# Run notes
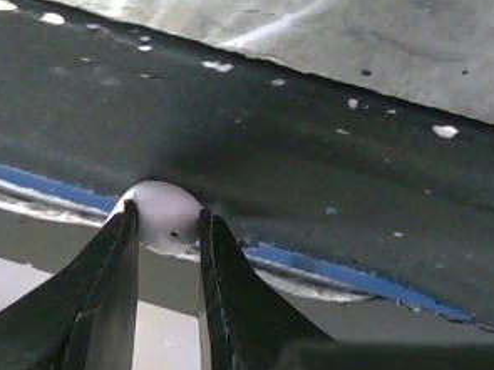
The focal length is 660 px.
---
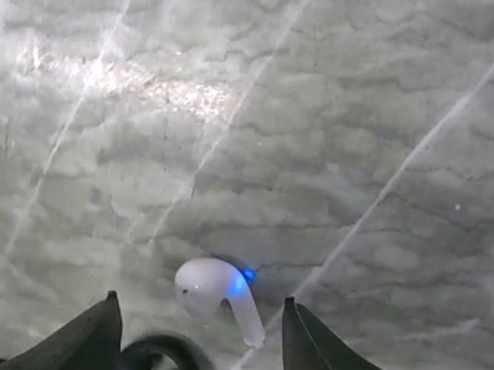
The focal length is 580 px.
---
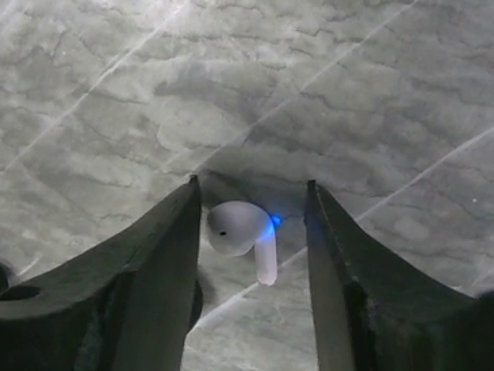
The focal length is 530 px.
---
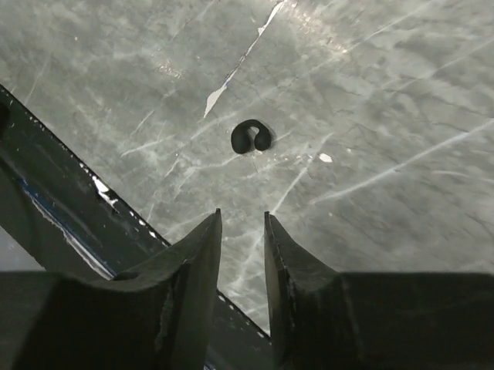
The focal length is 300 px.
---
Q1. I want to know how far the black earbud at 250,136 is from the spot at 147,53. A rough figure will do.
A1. Looks like 10 centimetres.

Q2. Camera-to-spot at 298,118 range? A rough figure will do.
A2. That's 20 centimetres.

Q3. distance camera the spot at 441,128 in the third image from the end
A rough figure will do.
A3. Somewhere near 13 centimetres.

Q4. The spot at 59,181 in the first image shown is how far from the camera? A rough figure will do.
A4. Depth: 16 centimetres.

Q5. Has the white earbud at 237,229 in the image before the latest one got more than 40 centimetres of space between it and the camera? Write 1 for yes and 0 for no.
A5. 0

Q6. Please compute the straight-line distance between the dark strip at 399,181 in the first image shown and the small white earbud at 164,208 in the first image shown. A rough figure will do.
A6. 5 centimetres or so.

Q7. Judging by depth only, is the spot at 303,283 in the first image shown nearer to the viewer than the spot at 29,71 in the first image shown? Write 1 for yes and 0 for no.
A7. 0

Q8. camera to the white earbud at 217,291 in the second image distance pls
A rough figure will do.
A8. Close to 16 centimetres.

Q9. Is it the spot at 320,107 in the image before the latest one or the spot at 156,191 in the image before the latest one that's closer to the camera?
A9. The spot at 320,107 in the image before the latest one, I think.

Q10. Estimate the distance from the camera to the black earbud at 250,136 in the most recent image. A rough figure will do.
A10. Approximately 21 centimetres.

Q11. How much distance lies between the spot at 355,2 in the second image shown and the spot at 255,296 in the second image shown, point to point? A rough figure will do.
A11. roughly 8 centimetres

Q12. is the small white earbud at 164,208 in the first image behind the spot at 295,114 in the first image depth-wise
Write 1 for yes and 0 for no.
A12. 1

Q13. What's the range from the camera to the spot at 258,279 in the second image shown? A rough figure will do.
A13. The camera is 16 centimetres from the spot at 258,279 in the second image shown.

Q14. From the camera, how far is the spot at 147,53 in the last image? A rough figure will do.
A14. Somewhere near 22 centimetres.

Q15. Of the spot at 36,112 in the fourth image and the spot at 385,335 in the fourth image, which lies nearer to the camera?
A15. Pretty sure it's the spot at 385,335 in the fourth image.

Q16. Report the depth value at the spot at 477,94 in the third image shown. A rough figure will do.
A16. Close to 13 centimetres.

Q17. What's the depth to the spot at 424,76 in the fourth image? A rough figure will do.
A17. That's 17 centimetres.

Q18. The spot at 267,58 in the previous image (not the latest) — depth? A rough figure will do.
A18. Approximately 13 centimetres.

